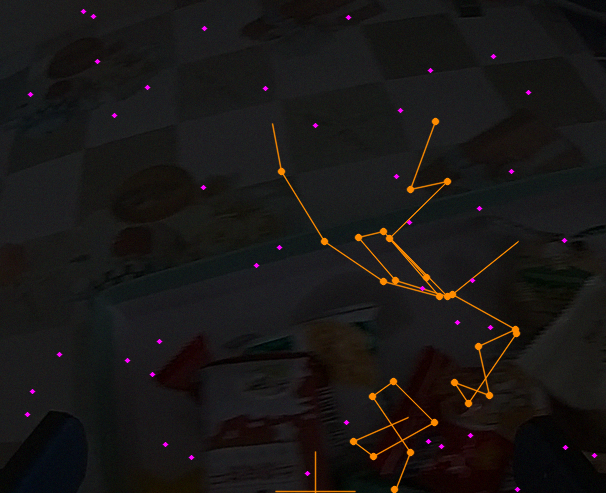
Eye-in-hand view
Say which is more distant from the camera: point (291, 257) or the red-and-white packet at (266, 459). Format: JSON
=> {"result": "point (291, 257)"}
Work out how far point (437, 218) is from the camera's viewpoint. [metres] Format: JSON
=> {"result_m": 0.238}
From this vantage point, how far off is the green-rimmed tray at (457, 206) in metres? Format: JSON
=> {"result_m": 0.234}
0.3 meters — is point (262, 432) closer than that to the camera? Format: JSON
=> {"result": true}
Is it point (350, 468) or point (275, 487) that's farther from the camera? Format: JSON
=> {"result": "point (350, 468)"}
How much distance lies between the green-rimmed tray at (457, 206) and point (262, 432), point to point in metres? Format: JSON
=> {"result_m": 0.138}
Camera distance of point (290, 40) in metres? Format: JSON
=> {"result_m": 0.340}
